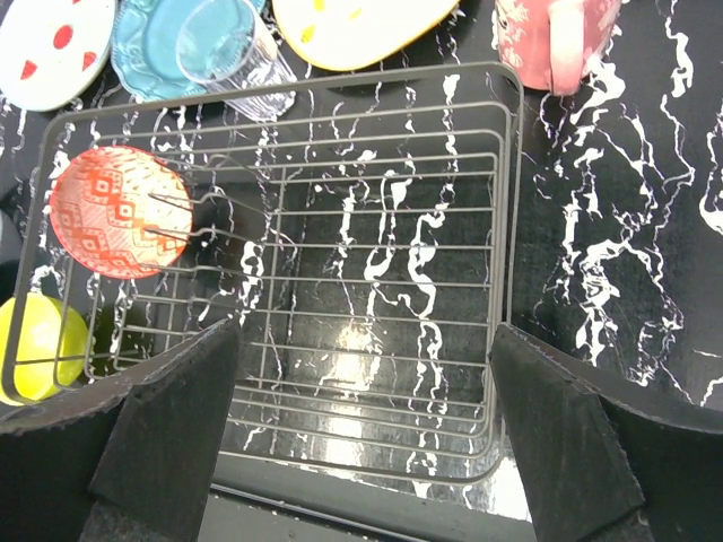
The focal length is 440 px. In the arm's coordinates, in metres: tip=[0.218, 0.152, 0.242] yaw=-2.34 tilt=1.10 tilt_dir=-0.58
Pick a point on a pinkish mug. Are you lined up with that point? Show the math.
Pinkish mug: pixel (536, 40)
Going straight down, the gripper lands at: (462, 350)
Gap right in the image ≈ 0.073 m
Gap up in the image ≈ 0.208 m
Image right, in the arm's axes = (cos(yaw), sin(yaw)) = (cos(-2.34), sin(-2.34)) = (-0.696, -0.718)
Image up, in the arm's axes = (-sin(yaw), cos(yaw)) = (0.718, -0.696)
Move = gap right × image right + gap up × image up = 0.073 × (-0.696, -0.718) + 0.208 × (0.718, -0.696) = (0.099, -0.197) m
Target = tip + move = (0.218, 0.152) + (0.099, -0.197) = (0.317, -0.045) m
Distance to move = √(0.099² + (-0.197)²) = 0.220 m
Lined up (within 0.02 m)? 0.220 ≥ 0.02, so no
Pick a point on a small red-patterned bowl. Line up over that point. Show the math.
Small red-patterned bowl: pixel (114, 197)
Going straight down, the gripper lands at: (462, 350)
Gap right in the image ≈ -0.279 m
Gap up in the image ≈ 0.135 m
Image right, in the arm's axes = (cos(yaw), sin(yaw)) = (cos(-2.34), sin(-2.34)) = (-0.696, -0.718)
Image up, in the arm's axes = (-sin(yaw), cos(yaw)) = (0.718, -0.696)
Move = gap right × image right + gap up × image up = -0.279 × (-0.696, -0.718) + 0.135 × (0.718, -0.696) = (0.291, 0.106) m
Target = tip + move = (0.218, 0.152) + (0.291, 0.106) = (0.509, 0.258) m
Distance to move = √(0.291² + 0.106²) = 0.310 m
Lined up before moving (within 0.02 m)? 0.310 ≥ 0.02, so no
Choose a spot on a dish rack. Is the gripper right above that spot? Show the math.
Dish rack: pixel (353, 237)
Going straight down, the gripper lands at: (462, 350)
Gap right in the image ≈ -0.093 m
Gap up in the image ≈ 0.103 m
Image right, in the arm's axes = (cos(yaw), sin(yaw)) = (cos(-2.34), sin(-2.34)) = (-0.696, -0.718)
Image up, in the arm's axes = (-sin(yaw), cos(yaw)) = (0.718, -0.696)
Move = gap right × image right + gap up × image up = -0.093 × (-0.696, -0.718) + 0.103 × (0.718, -0.696) = (0.139, -0.005) m
Target = tip + move = (0.218, 0.152) + (0.139, -0.005) = (0.357, 0.147) m
Distance to move = √(0.139² + (-0.005)²) = 0.139 m
Lined up (within 0.02 m)? 0.139 ≥ 0.02, so no
